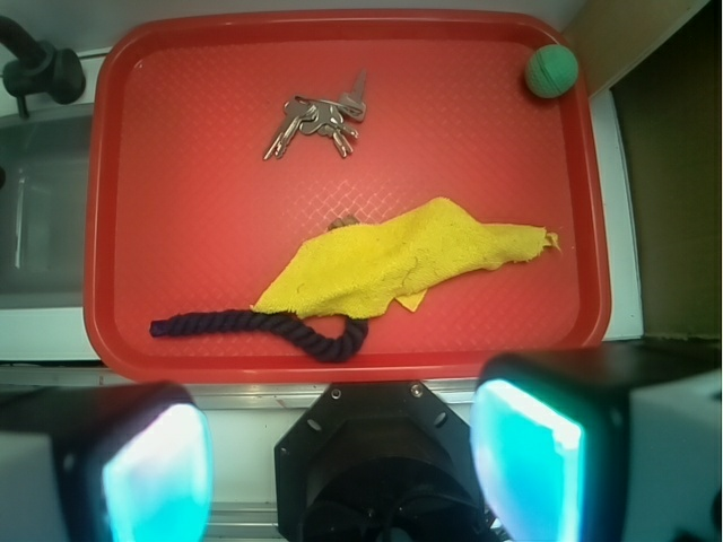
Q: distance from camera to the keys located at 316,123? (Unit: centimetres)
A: 30.3 centimetres
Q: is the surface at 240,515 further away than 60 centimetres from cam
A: No
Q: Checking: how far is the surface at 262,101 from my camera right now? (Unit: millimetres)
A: 303 millimetres
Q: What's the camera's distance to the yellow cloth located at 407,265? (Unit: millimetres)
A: 277 millimetres
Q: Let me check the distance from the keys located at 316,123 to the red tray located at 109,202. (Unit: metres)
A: 0.178 metres
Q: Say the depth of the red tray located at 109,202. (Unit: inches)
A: 11.3 inches
